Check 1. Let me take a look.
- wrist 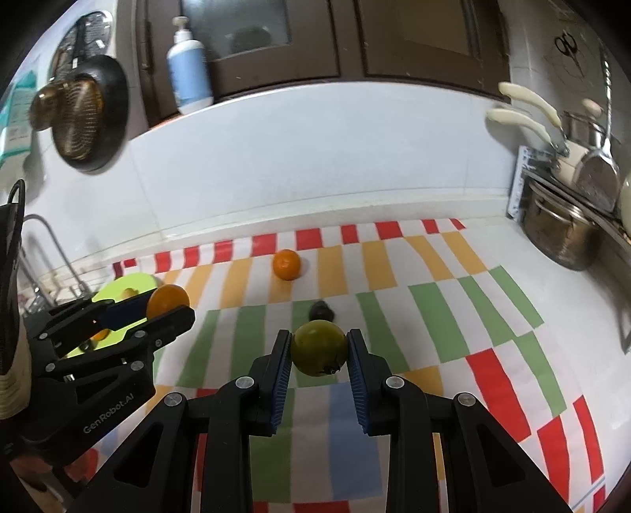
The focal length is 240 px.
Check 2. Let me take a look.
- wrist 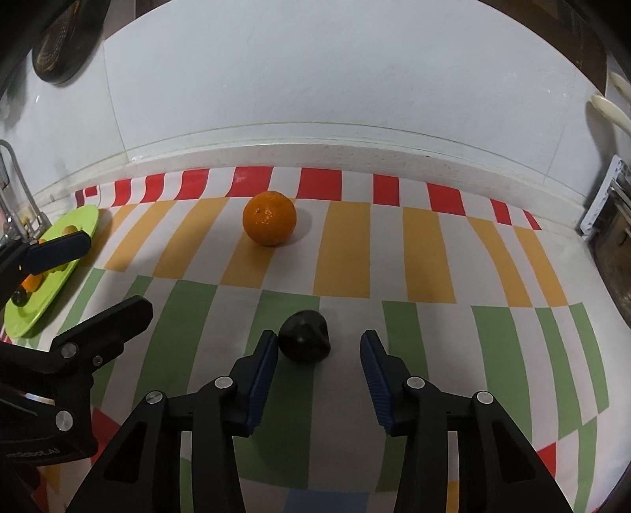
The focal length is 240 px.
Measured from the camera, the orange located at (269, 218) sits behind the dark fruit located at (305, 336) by five centimetres.
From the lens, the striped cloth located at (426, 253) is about eighteen centimetres away.
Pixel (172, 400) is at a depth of six centimetres.
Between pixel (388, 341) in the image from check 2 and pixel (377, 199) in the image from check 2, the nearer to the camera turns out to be pixel (388, 341) in the image from check 2.
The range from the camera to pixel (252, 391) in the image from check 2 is seven centimetres.
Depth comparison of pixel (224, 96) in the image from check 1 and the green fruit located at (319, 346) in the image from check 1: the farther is pixel (224, 96) in the image from check 1.
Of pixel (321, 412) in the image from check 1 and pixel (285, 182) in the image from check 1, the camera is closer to pixel (321, 412) in the image from check 1.
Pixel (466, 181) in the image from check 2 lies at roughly twenty-three centimetres from the camera.
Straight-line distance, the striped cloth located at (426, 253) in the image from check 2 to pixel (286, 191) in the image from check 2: fourteen centimetres.
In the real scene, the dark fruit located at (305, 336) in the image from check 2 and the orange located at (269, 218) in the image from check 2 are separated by nine centimetres, point to point.
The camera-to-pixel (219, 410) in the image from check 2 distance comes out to six centimetres.
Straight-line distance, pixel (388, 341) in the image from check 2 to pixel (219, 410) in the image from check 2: ten centimetres.
